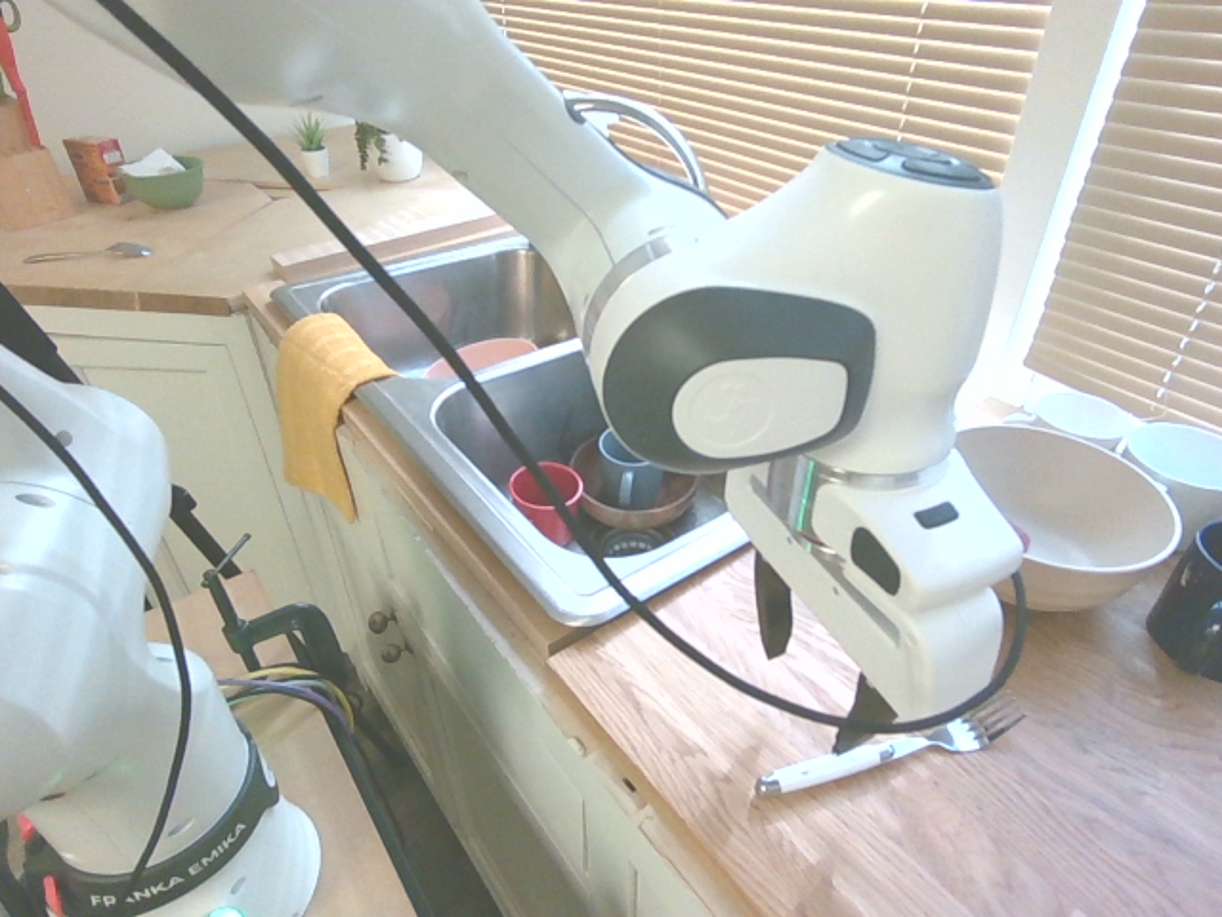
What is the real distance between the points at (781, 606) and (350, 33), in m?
0.406
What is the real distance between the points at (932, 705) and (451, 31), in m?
0.354
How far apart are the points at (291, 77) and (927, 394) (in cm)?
26.5
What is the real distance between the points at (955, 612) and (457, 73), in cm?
31.4
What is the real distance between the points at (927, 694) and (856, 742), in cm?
11.6
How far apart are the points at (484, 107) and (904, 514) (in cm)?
25.7
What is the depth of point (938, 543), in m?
0.333
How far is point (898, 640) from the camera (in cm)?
36.4
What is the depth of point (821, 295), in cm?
28.7
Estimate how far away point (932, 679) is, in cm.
34.3
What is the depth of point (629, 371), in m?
0.291
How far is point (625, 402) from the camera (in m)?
0.299
